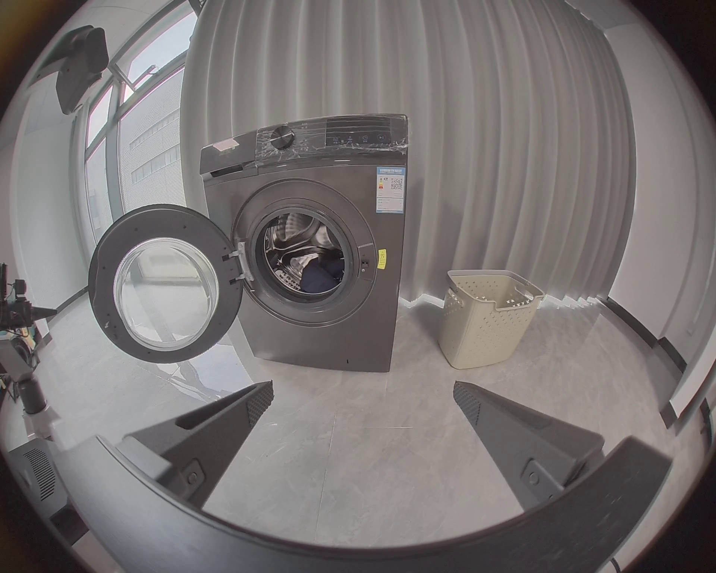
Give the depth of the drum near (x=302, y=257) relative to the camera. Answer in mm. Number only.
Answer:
816
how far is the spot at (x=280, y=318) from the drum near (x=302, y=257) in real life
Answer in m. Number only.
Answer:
0.298
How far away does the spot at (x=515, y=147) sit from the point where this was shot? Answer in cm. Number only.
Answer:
70.5
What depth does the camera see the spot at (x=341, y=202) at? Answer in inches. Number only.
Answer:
17.8
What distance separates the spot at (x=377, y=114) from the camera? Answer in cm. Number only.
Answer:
34.8
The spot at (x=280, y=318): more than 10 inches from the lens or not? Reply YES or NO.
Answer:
YES
